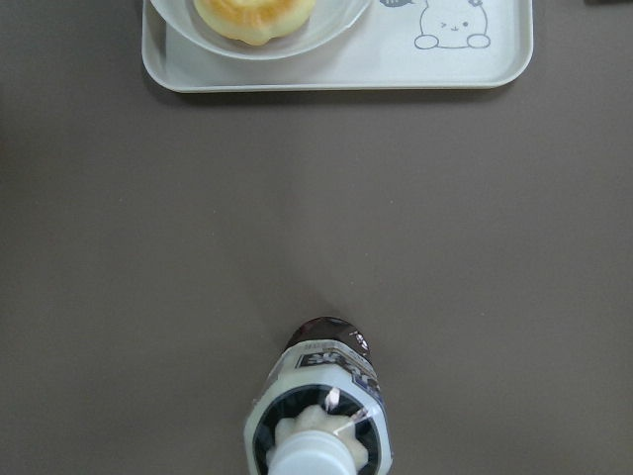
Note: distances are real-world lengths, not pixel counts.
range the spot at column 409, row 201 to the spot at column 340, row 34: 14.7 cm
depth of the spot at column 216, row 396: 36.0 cm
viewer distance to the spot at column 505, row 183: 36.0 cm
depth of the spot at column 219, row 396: 36.0 cm
3D distance between the spot at column 545, row 181 and the spot at column 219, row 396: 30.7 cm
the spot at column 409, row 201 z-depth: 36.2 cm
Euclidean the spot at column 505, row 183–the spot at column 216, row 396: 28.3 cm
